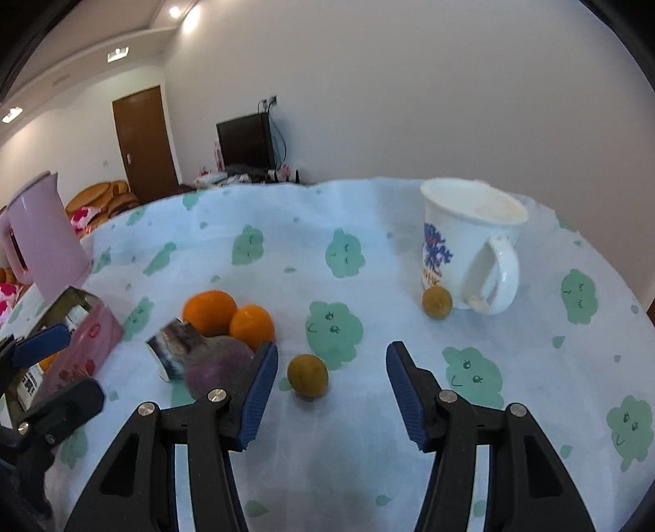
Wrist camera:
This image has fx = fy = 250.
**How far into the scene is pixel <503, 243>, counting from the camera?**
14.8 cm

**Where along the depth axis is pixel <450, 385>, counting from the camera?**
15.2 cm

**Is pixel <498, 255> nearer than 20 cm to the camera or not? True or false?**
true

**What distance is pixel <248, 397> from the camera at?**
7.5 cm

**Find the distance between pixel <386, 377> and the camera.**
16.4 cm

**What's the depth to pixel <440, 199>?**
17.8 cm

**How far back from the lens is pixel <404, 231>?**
28.4 cm

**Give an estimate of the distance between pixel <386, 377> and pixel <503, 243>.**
12.8 cm

